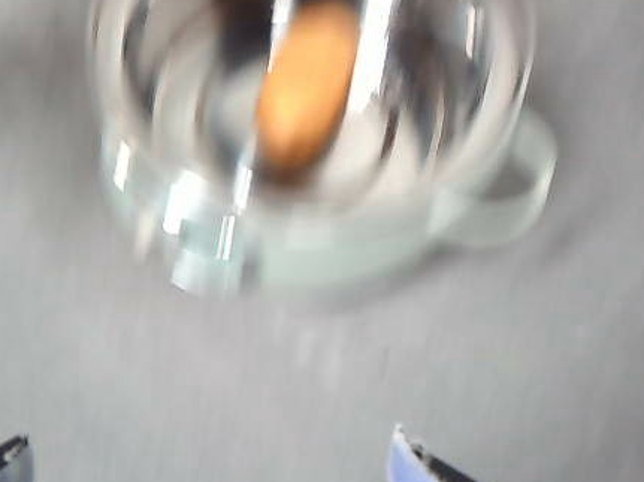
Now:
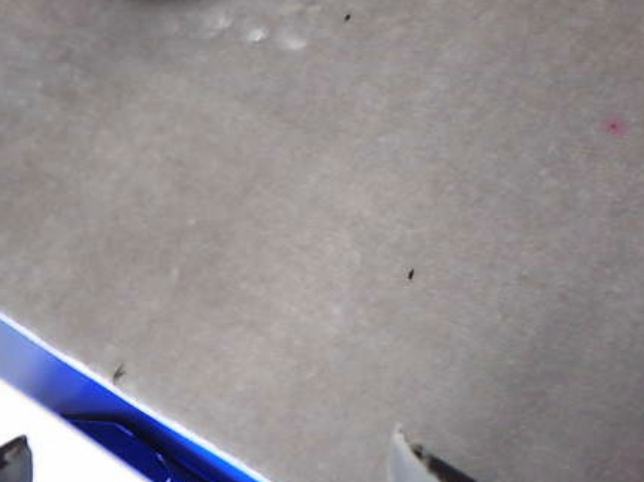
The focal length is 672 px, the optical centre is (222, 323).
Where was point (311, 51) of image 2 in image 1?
[348, 387]
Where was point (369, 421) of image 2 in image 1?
out of view
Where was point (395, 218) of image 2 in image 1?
out of view
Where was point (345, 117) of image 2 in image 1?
[357, 463]
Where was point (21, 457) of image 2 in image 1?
on the gripper
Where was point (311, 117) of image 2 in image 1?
[329, 451]
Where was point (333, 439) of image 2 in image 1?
out of view
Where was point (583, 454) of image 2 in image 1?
out of view
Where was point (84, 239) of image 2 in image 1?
out of view
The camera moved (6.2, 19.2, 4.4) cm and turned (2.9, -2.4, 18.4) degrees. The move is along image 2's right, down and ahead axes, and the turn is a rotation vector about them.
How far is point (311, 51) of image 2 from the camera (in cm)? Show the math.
Match in image 1: (348, 387)
Lens distortion: small
With the camera's turn undone = (348, 387) rotated by (-2.9, 2.4, -18.4) degrees = (397, 373)
Parallax in y = 373 - 51 = 322 px
Pixels from centre = 373 - 323 = 50 px
Depth = (focal length * move down - pixels from centre * move ahead) / parallax = (672 * 19.2 - 50 * 4.4) / 322 = (12902.4 - 220) / 322 = 12682.4 / 322 = 39.4 cm
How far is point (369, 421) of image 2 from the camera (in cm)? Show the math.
Match in image 1: out of view, so can't triangulate
Estimated depth: about 32.9 cm
